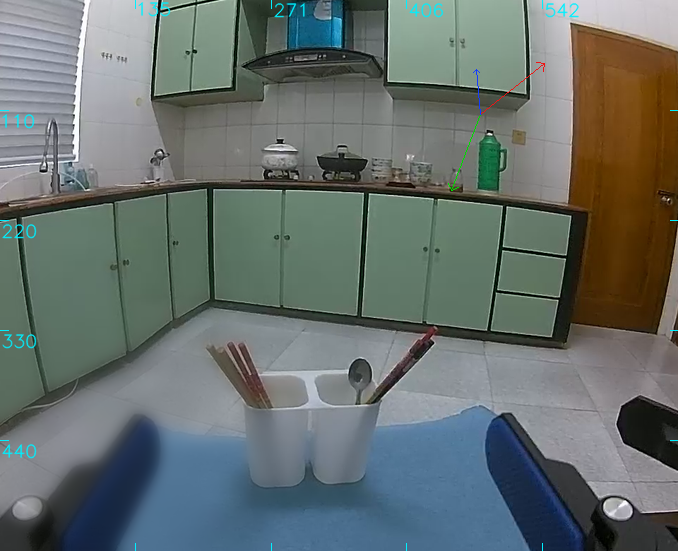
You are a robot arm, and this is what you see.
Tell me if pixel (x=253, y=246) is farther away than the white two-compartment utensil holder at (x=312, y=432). yes
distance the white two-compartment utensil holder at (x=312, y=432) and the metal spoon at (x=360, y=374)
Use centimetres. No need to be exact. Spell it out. nine centimetres
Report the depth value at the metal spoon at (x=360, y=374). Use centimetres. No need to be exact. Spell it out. forty-nine centimetres
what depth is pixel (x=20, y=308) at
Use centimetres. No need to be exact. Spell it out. one hundred twenty-one centimetres
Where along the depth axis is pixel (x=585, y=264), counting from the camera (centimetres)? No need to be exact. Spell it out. two hundred fifty-six centimetres
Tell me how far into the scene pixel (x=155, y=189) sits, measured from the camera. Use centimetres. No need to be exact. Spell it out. one hundred ninety-five centimetres
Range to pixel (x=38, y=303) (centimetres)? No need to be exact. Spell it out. one hundred thirty centimetres
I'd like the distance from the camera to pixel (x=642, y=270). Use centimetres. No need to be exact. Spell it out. two hundred forty-six centimetres
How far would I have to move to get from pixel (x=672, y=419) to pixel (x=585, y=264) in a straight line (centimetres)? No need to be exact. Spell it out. two hundred ninety centimetres
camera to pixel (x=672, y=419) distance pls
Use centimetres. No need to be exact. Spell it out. ten centimetres
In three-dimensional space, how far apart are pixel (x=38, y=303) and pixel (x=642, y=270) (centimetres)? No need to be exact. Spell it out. three hundred thirty-nine centimetres
